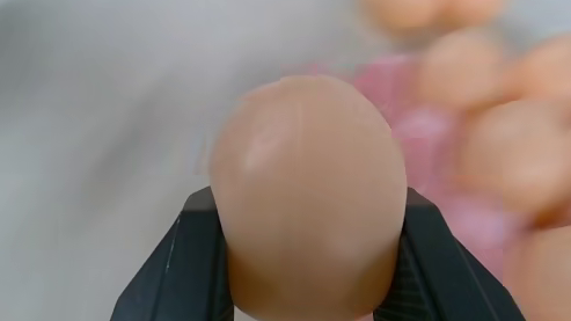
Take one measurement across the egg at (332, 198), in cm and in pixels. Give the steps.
Physical span ≈ 3.0 cm
Edge pixels: (221, 219), (405, 185)
Apparent span = √((405 − 221)² + (219 − 185)²) = 187 px
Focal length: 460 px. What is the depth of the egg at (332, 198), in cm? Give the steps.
Distance = focal length × physical span / apparent span = 460 × 3.0 / 187 = 7.4 cm
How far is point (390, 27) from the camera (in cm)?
22.2
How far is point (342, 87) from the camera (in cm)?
8.0
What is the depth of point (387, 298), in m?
0.076
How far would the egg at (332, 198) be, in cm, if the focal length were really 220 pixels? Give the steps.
Distance = focal length × physical span / apparent span = 220 × 3.0 / 187 = 3.5 cm
